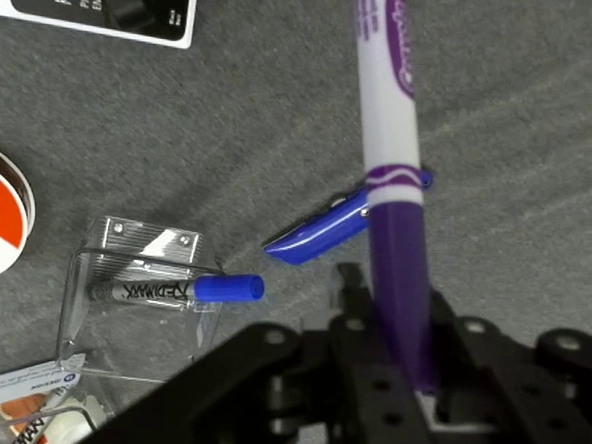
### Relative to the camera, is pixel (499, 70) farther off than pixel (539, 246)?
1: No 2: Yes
1

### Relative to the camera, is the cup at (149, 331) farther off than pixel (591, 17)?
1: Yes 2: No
1

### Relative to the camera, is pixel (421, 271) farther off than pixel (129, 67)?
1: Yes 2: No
2

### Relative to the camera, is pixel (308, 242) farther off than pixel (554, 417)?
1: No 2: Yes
2

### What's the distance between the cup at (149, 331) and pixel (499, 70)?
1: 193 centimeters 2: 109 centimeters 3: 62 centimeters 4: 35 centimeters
4

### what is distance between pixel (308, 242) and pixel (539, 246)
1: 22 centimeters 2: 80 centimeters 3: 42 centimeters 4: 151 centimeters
1

